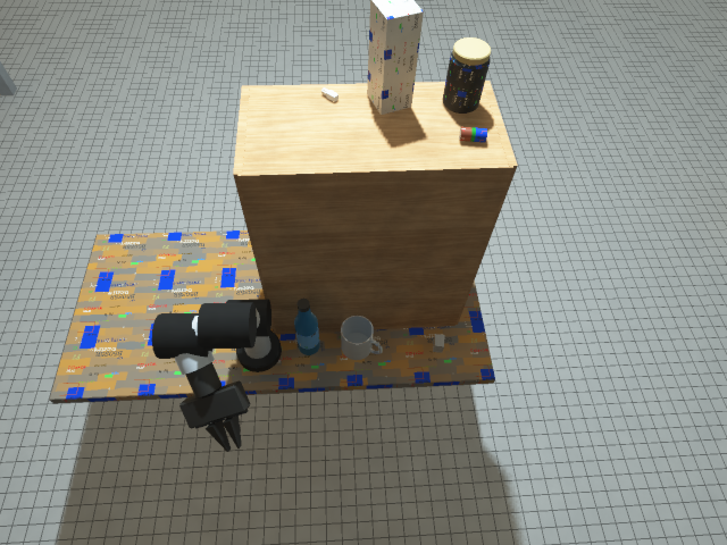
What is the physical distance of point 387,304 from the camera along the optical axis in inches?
53.60

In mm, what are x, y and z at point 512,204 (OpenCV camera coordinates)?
(820, -371, 2832)

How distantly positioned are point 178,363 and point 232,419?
6.24 inches

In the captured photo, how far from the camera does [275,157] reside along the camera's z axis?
0.963 meters

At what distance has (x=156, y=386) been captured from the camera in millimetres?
1363

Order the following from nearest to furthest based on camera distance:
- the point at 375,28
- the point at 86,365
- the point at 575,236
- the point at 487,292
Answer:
the point at 375,28, the point at 86,365, the point at 487,292, the point at 575,236

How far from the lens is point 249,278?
1.559 metres

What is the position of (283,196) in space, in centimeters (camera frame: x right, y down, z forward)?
(-15.4, -14.5, 98.9)

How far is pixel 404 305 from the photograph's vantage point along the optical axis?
1.373 metres

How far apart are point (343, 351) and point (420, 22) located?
848 mm

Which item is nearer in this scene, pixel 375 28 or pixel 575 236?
pixel 375 28

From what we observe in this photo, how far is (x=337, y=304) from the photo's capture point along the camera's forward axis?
4.407ft

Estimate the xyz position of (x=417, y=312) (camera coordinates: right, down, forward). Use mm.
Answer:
(147, 110, 1409)

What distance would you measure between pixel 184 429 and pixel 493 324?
1431 millimetres

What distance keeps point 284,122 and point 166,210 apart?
1944mm

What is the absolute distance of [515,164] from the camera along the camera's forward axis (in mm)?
969

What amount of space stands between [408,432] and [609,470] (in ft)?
2.659

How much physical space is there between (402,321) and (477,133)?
62.6 centimetres

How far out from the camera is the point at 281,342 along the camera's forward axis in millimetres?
1444

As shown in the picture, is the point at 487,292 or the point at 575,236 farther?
the point at 575,236

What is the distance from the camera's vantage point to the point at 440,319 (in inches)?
57.12

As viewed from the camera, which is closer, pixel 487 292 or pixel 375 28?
pixel 375 28

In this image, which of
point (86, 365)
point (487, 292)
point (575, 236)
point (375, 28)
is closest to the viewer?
point (375, 28)
